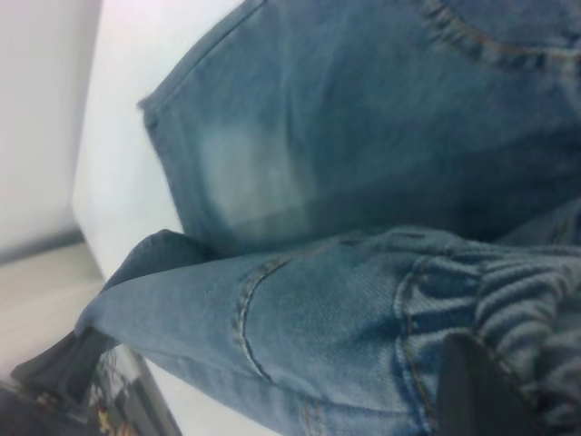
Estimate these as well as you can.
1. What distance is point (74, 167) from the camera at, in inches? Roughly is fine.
35
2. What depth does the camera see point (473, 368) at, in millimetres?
105
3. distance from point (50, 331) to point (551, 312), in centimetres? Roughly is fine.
106
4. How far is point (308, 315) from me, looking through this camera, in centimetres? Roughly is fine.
16
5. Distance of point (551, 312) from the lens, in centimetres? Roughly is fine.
10
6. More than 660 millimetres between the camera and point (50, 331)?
Yes.
